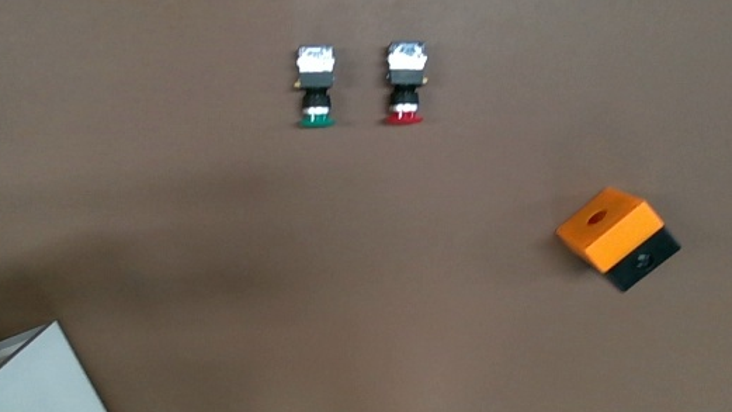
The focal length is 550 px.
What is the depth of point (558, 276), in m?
0.621
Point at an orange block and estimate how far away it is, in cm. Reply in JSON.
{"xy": [617, 221], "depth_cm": 52.7}
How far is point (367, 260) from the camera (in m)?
0.622
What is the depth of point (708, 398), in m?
0.664
